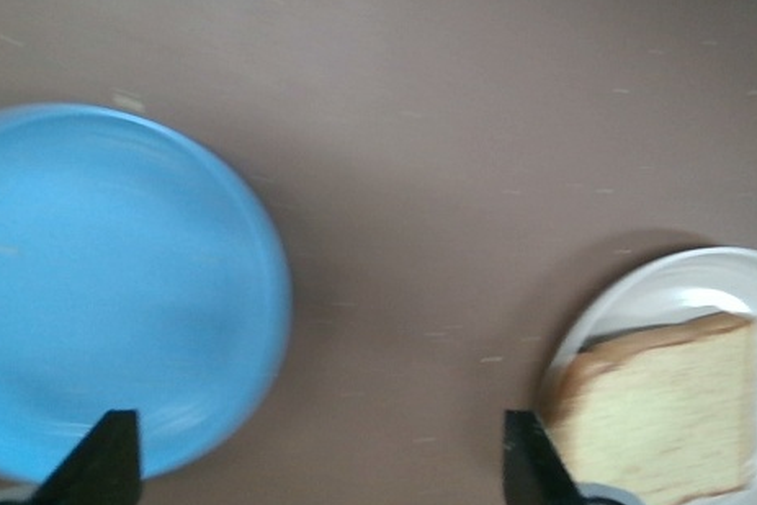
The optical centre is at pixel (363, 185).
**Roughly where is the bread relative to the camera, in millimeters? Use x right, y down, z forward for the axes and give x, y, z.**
(172, 129, 364)

